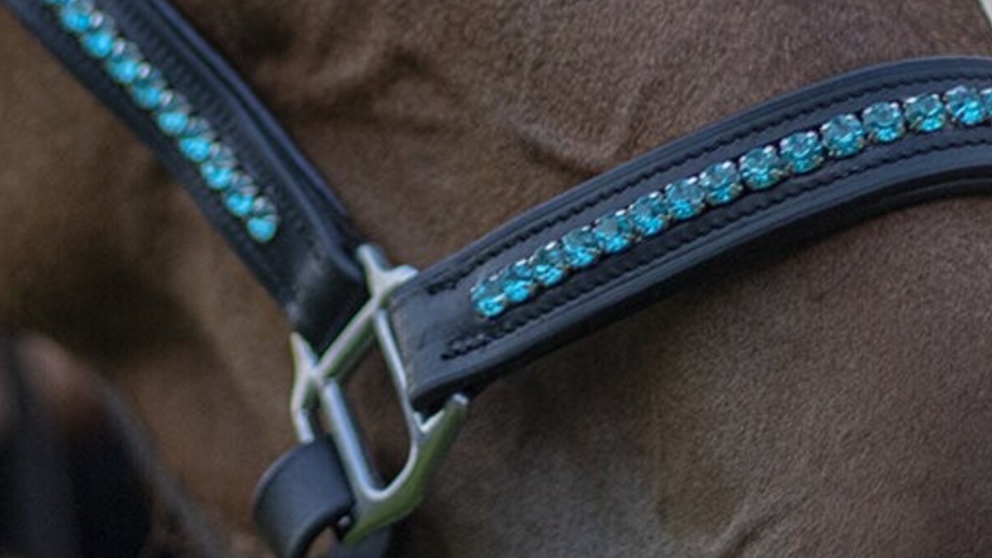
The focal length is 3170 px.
Operator: What would a ruler say the silver metal buckle at (344, 422) is, lengthwise?
1: 13 cm 2: 24 cm 3: 7 cm 4: 4 cm
Robot: 3: 7 cm
Operator: Across, is the silver metal buckle at (344, 422) bigger than 6 cm?
1: Yes 2: No
Robot: 2: No
